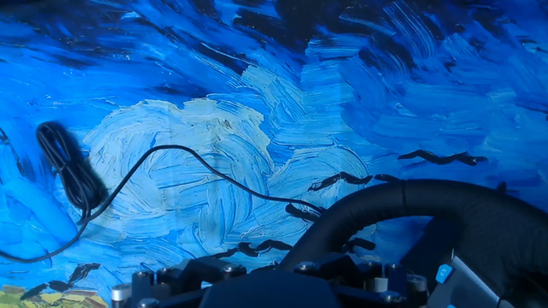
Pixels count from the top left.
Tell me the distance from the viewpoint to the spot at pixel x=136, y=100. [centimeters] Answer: roughly 41.0 cm
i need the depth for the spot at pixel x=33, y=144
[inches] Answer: roughly 16.0 in
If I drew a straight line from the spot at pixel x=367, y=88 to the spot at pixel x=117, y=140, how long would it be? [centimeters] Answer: roughly 27.2 cm
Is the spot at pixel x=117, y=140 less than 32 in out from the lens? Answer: yes
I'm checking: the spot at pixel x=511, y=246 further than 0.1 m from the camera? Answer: yes
